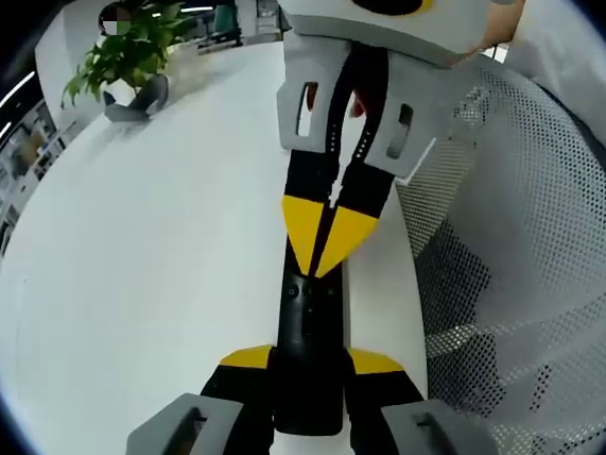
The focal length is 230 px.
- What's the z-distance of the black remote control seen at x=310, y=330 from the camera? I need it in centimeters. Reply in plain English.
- From the lens, the black remote control seen at x=310, y=330 is about 11.7 cm away.
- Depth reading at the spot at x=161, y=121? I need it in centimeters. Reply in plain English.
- Along the camera's viewing axis, the spot at x=161, y=121 is 34.2 cm out.
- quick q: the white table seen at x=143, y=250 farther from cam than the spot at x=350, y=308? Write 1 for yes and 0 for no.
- 1
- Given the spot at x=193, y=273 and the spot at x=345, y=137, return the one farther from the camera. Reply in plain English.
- Comparing the spot at x=193, y=273 with the spot at x=345, y=137, the object at greater depth is the spot at x=345, y=137.
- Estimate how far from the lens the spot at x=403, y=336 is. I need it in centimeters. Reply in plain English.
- The distance between the lens and the spot at x=403, y=336 is 12.4 cm.
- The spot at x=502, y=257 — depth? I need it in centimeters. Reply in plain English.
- The spot at x=502, y=257 has a depth from the camera of 12.0 cm.
